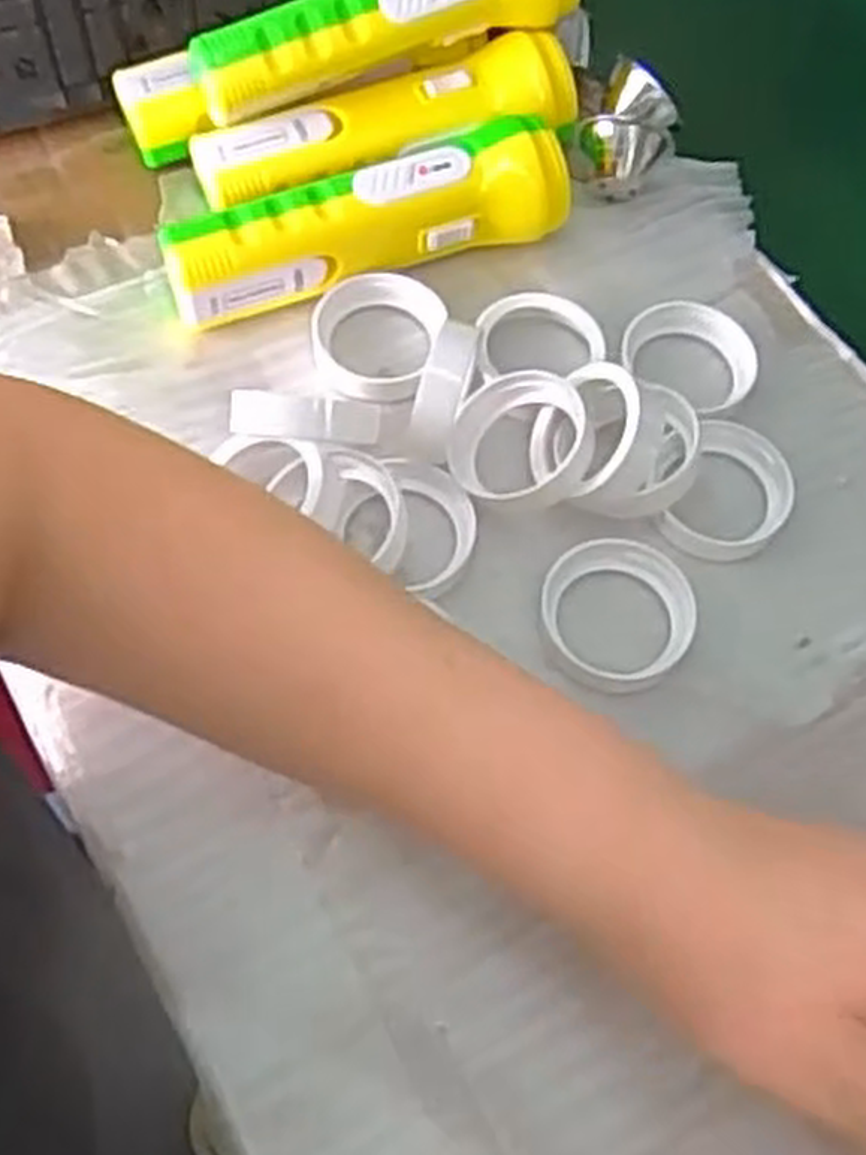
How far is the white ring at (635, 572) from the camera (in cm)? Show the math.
Endpoints: (539, 615), (698, 615)
Real size: about 5.6 cm
Size in pixels = 698 - 539 = 159 px
Focal length: about 1200 px
Distance = focal length * real size / size in pixels = 1200 * 5.6 / 159 = 42.3 cm
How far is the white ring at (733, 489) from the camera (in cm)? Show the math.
Endpoints: (753, 429), (700, 561)
Real size: about 5.4 cm
Size in pixels = sqrt((753 - 700)^2 + (561 - 429)^2) = 142 px
Distance = focal length * real size / size in pixels = 1200 * 5.4 / 142 = 45.6 cm
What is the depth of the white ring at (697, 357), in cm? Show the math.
Endpoints: (631, 318), (752, 392)
Real size: about 5.7 cm
Size in pixels = sqrt((752 - 631)^2 + (392 - 318)^2) = 142 px
Distance = focal length * real size / size in pixels = 1200 * 5.7 / 142 = 48.2 cm
